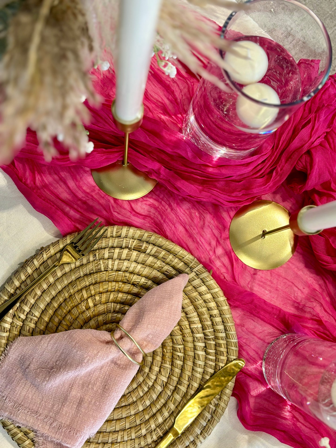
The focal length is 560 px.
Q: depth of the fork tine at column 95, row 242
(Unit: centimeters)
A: 63.9 cm
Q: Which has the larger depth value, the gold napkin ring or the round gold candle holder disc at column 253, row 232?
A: the round gold candle holder disc
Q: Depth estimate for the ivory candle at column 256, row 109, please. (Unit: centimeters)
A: 54.7 cm
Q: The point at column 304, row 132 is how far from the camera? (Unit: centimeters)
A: 68.1 cm
